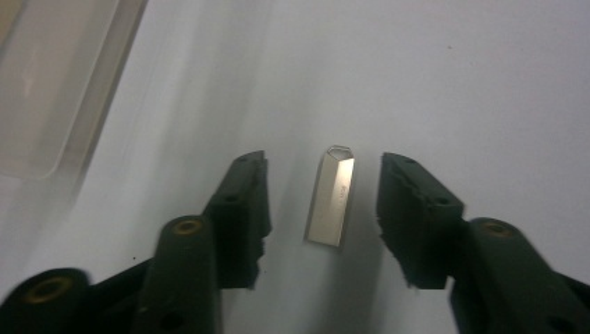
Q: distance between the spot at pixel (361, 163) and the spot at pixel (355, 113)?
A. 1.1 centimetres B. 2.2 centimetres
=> B. 2.2 centimetres
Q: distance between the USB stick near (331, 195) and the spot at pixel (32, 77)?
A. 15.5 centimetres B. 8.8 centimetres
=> A. 15.5 centimetres
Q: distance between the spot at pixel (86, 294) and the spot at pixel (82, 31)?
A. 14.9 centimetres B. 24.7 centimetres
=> A. 14.9 centimetres
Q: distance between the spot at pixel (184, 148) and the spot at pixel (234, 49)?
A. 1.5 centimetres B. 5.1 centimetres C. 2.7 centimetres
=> B. 5.1 centimetres
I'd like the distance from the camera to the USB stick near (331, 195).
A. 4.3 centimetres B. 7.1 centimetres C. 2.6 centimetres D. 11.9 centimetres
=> D. 11.9 centimetres
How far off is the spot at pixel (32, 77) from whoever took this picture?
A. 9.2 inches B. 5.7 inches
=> B. 5.7 inches
